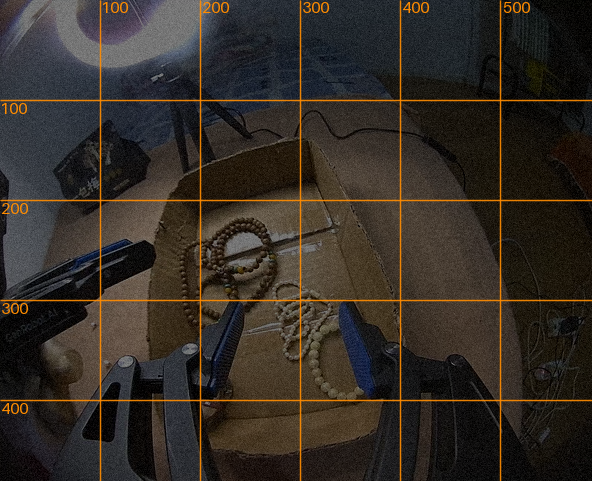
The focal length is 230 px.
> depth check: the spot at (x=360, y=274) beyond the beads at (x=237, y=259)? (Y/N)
N
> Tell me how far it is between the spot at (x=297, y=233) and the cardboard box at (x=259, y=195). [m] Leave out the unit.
0.076
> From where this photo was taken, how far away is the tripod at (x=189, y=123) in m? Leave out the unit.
0.241
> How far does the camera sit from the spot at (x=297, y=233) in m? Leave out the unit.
0.231
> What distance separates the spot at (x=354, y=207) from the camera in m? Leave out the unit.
0.241
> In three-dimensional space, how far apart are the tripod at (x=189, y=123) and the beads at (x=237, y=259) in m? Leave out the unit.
0.188
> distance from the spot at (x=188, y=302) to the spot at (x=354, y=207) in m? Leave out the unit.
0.200
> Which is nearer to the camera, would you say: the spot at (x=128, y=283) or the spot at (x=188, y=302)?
spot at (x=188, y=302)
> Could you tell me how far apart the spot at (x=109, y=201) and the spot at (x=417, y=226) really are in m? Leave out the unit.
0.570
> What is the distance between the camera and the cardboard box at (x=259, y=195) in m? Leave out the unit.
0.271
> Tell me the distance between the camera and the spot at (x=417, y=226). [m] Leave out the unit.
0.214
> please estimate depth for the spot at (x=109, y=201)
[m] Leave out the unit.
0.383
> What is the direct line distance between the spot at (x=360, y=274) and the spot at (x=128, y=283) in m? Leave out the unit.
0.294
